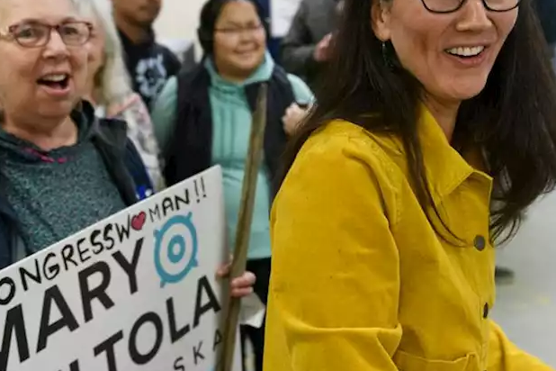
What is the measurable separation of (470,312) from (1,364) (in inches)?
25.9

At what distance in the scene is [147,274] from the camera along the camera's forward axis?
133 cm

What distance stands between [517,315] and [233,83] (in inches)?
73.9

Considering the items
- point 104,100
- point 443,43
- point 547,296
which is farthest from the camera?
point 547,296

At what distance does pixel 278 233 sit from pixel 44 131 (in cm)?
62

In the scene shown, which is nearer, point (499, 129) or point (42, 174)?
point (499, 129)

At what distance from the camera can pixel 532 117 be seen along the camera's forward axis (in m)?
1.08

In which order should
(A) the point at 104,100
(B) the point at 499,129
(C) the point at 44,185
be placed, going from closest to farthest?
(B) the point at 499,129, (C) the point at 44,185, (A) the point at 104,100

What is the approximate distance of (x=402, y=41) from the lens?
0.91m

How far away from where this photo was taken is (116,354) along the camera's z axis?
1.29 meters

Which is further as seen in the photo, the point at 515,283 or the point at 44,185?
the point at 515,283

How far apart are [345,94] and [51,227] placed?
0.60 meters

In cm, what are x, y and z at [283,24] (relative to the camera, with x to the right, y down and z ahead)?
(4, -117, 521)

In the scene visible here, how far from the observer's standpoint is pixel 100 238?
1214mm

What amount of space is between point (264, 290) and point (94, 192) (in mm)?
1141

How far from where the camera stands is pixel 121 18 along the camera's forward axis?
2.83 m

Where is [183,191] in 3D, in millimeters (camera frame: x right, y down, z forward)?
(-182, 10, 1407)

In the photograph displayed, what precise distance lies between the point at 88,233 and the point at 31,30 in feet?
1.16

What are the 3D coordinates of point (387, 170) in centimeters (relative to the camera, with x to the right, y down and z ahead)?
(13, -2, 85)

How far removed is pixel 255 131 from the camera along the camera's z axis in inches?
62.6

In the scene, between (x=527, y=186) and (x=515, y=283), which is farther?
(x=515, y=283)

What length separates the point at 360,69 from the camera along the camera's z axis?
95 centimetres

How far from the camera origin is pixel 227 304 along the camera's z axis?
62.0 inches
